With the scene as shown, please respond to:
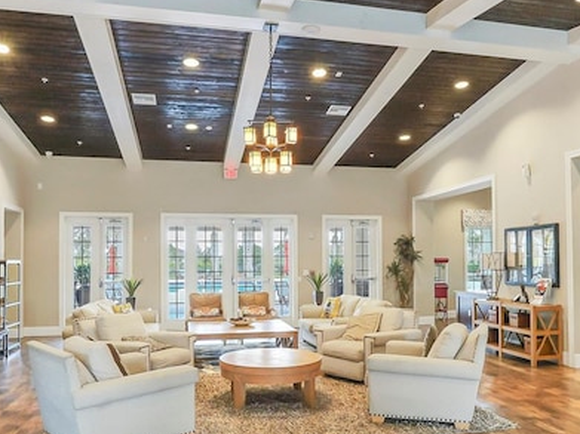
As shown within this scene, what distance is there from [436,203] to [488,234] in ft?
5.38

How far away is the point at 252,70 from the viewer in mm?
6551

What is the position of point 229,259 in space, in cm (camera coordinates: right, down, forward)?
(-124, 90, 1067)

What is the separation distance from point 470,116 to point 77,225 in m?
7.50

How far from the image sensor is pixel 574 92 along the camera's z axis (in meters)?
6.37

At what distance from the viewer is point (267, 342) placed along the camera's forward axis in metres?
8.08

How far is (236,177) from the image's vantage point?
1034 cm

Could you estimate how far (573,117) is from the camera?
6.37 metres

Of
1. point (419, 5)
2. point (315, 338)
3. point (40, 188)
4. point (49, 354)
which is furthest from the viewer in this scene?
point (40, 188)

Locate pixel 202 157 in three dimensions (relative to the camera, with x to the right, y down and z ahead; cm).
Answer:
(-170, -115, 1029)

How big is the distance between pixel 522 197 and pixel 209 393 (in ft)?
16.8

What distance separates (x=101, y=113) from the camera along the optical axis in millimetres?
8081

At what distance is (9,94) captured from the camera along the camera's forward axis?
291 inches

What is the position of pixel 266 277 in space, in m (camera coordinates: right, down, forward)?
(-0.49, 1.28, 10.76)

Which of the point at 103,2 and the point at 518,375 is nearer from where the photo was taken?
the point at 103,2

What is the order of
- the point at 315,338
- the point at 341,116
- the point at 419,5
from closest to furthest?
the point at 419,5, the point at 315,338, the point at 341,116

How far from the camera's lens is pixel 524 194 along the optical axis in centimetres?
731

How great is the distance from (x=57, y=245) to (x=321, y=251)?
5.16 metres

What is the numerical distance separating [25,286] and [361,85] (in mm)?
7167

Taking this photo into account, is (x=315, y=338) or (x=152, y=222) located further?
(x=152, y=222)

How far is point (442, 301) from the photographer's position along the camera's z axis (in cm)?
1157

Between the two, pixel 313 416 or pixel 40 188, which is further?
pixel 40 188

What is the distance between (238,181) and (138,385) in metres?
7.30
